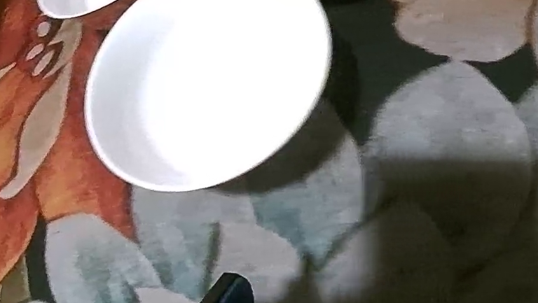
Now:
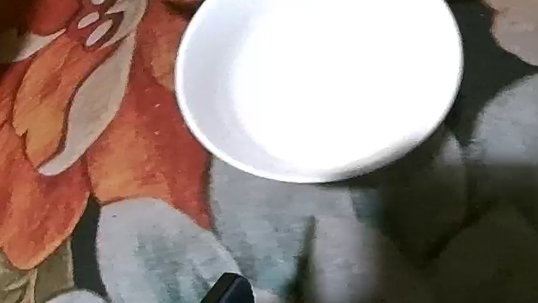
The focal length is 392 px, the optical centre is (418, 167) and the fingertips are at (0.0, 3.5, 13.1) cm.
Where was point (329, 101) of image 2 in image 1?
[223, 112]
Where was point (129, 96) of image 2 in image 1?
[66, 121]
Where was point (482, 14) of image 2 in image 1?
[385, 8]
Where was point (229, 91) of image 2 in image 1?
[138, 112]
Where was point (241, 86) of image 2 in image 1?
[151, 105]
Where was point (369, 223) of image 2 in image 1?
[268, 227]
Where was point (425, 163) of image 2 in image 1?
[321, 164]
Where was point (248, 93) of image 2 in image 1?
[157, 110]
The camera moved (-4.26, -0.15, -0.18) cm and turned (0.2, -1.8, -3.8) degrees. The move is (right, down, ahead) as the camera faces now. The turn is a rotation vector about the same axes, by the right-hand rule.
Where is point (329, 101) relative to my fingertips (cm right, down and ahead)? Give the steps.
Match in image 1: (223, 112)
Lens distortion: too large to triangulate
Estimated depth ≈ 16.5 cm
Right of the camera = (x - centre x) · depth / focal length = (329 - 418) · 16.5 / 392 = -3.7 cm
Down from the camera = (y - centre y) · depth / focal length = (101 - 167) · 16.5 / 392 = -2.8 cm
From the fingertips = (right, down, depth) - fingertips = (-3.7, -2.8, 16.5) - (0.0, 3.5, 13.1) = (-3.7, -6.3, 3.4) cm
Between the fingers? no
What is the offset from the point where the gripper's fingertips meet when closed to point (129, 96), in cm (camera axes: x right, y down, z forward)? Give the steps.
Match in image 1: (66, 121)
Lens distortion: too large to triangulate
Estimated depth ≈ 16.8 cm
Right of the camera ≈ -15.7 cm
Down from the camera ≈ -3.8 cm
From the fingertips = (right, down, depth) - fingertips = (-15.7, -3.8, 16.8) - (0.0, 3.5, 13.1) = (-15.7, -7.3, 3.7) cm
Between the fingers? no
